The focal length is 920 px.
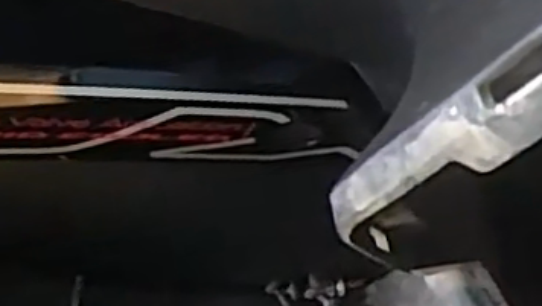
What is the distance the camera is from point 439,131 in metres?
0.14

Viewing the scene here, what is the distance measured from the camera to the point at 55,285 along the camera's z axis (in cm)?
46.4

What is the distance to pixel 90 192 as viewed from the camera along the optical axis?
1.541ft

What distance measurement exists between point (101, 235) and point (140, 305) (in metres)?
0.04

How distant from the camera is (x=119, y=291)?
47.3cm

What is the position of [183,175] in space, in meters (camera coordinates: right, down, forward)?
(-0.044, 0.012, 0.473)

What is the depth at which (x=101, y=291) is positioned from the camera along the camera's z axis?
47.0 cm

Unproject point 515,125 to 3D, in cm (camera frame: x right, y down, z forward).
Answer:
(3.5, -0.4, 13.1)

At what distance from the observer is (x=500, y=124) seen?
13.2 cm

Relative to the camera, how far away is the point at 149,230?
0.48m

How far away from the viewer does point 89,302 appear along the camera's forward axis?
1.534 feet

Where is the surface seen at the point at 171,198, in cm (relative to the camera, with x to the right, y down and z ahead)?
(-5.1, 2.4, 47.5)

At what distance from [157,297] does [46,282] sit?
0.183ft

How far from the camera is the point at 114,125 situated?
35.4cm
